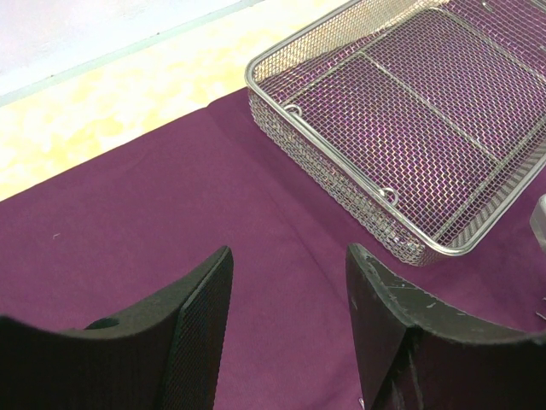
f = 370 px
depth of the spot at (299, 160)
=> 35.9 centimeters
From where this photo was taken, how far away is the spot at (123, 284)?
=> 31.7 centimeters
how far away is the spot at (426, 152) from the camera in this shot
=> 38.5 centimeters
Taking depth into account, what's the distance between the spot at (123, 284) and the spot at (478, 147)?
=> 38.2 centimeters
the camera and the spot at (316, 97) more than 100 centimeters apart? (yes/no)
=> no
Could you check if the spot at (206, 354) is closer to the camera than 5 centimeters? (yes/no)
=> no
